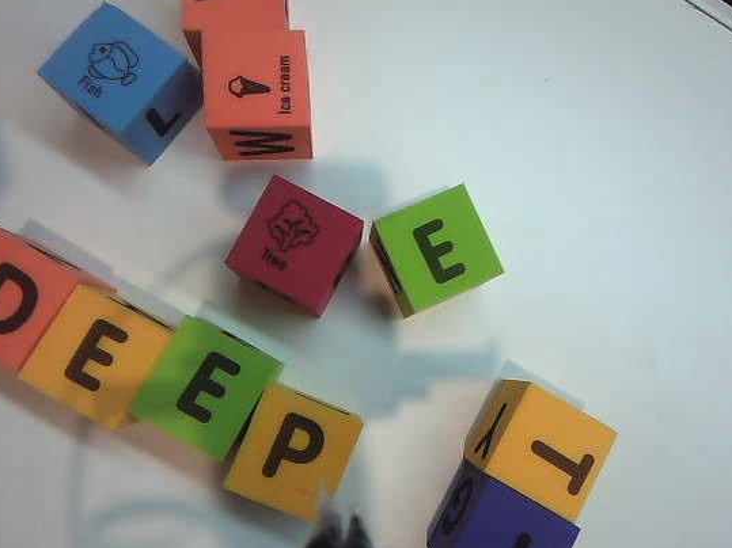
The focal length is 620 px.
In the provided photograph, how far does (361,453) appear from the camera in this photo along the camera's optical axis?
340 mm

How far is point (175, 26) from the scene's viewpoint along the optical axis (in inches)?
14.52

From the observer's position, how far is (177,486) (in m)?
0.33

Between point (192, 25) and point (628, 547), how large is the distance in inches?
14.36

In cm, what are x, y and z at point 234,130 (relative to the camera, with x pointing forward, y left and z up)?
(31.5, 6.5, 7.1)

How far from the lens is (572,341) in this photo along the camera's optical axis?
35.6 cm

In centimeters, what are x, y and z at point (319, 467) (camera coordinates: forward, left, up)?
(28.9, 2.2, -9.1)

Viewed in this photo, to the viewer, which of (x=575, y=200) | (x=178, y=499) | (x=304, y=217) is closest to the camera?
(x=304, y=217)

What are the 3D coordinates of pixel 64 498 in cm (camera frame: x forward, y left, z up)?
(32.9, 15.6, -11.7)

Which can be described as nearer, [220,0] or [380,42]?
[220,0]

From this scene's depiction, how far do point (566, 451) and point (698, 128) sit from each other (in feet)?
0.73

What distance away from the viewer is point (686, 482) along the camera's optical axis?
1.141ft

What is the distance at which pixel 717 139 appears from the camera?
37.8 centimetres

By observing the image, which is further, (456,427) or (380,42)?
(380,42)

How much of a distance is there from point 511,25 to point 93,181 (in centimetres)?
26.2

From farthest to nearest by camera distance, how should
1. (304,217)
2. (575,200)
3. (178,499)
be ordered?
(575,200)
(178,499)
(304,217)

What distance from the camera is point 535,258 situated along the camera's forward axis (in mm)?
362

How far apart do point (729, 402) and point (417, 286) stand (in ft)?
0.69

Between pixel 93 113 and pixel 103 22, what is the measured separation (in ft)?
0.15

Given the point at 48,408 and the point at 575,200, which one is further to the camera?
the point at 575,200

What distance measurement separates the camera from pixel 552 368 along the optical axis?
13.89 inches

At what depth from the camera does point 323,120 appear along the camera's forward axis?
0.37 meters

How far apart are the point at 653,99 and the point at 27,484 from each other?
419mm
